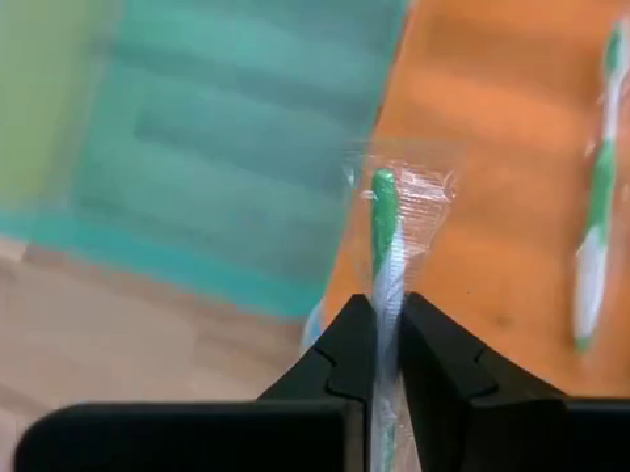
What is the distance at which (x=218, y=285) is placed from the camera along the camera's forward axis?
0.251 meters

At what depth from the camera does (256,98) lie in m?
0.252

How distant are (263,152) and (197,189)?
0.044m

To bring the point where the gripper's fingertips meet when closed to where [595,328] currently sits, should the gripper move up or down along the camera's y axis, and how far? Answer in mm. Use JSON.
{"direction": "down", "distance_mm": 33}

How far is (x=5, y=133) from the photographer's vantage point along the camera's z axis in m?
0.271

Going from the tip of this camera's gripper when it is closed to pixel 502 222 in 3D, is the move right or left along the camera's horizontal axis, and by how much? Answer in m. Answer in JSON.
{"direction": "right", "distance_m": 0.086}

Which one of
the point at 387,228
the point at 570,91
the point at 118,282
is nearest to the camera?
the point at 387,228

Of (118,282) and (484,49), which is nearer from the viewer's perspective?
(484,49)

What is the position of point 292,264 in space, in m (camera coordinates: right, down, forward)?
(-0.013, 0.016, 0.246)

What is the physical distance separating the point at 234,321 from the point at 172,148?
108 mm

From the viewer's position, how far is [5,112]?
0.271 metres

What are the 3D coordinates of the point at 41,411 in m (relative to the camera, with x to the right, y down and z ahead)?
(-0.160, 0.103, 0.262)

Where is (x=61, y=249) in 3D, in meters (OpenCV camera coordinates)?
(-0.150, 0.008, 0.264)

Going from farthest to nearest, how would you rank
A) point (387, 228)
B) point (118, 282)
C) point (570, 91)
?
point (118, 282), point (570, 91), point (387, 228)

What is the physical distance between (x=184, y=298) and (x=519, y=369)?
0.218 meters

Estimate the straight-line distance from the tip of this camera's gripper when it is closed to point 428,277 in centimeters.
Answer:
13.6

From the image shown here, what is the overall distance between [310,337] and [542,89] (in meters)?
0.194

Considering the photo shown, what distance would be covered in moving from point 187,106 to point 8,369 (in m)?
0.188

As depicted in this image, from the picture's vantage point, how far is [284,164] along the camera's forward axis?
248 mm

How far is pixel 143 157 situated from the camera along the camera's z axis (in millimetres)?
260

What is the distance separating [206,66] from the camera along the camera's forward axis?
257mm

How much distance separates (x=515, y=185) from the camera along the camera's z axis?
23.2 cm

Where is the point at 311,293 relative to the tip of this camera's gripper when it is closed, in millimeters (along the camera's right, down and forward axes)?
(-21, 14, 136)

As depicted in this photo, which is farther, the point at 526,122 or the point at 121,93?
the point at 121,93

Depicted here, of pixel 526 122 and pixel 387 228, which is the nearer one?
pixel 387 228

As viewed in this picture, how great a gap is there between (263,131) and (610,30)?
8.16 inches

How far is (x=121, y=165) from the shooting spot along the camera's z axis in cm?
26.2
